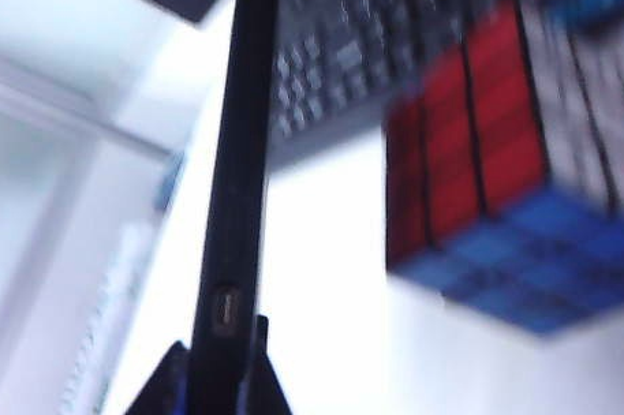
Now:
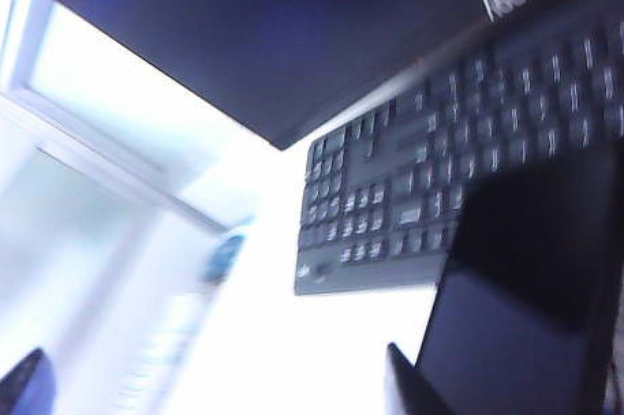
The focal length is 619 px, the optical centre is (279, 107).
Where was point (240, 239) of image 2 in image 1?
[188, 158]
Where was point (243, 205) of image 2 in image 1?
[183, 118]
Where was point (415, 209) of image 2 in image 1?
[355, 50]
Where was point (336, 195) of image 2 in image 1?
hidden
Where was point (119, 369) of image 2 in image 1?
[76, 313]
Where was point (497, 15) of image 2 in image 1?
out of view
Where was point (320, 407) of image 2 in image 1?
[274, 301]
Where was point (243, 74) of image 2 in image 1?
out of view
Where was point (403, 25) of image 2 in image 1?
out of view
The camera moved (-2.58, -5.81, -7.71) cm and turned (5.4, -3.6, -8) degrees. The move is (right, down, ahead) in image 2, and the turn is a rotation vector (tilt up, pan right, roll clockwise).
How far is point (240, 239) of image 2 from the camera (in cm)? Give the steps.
Match in image 1: (188, 158)
Lens distortion: small
With the camera's turn undone = (188, 158) rotated by (-5.4, 3.6, 8) degrees = (216, 206)
Parallax in y = 206 - 239 = -33 px
Pixels from centre = 206 - 107 = 99 px
Depth = (focal length * move down - pixels from centre * move ahead) / parallax = (619 * (-5.81) - 99 * (-7.71)) / (-33) = (-3596.39 - (-763.29)) / (-33) = -2833.1 / (-33) = 85.9 cm
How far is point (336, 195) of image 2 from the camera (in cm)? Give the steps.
Match in image 1: hidden, so can't triangulate
Depth ≈ 49.3 cm
